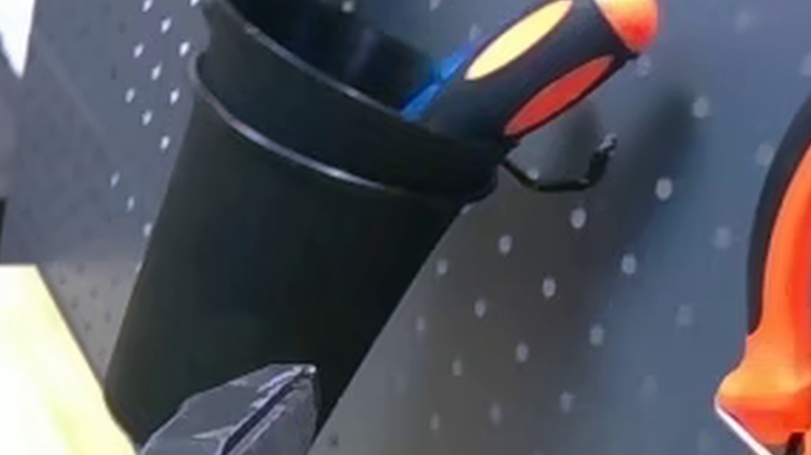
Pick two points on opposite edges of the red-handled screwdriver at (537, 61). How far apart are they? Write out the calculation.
Actual size ≈ 2.5 cm
Edge pixels: (510, 25), (571, 107)
Size in pixels = √((571 − 510)² + (107 − 25)²) = 102 px
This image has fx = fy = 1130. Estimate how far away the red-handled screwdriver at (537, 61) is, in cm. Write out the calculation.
Depth = focal length × actual size ÷ size in pixels = 1130 × 2.5 ÷ 102 = 27.7 cm
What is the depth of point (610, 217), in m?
0.324
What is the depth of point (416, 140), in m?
0.264
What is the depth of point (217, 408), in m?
0.112
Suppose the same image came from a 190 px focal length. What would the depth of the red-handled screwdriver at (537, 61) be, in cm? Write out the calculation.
Depth = focal length × actual size ÷ size in pixels = 190 × 2.5 ÷ 102 = 4.7 cm
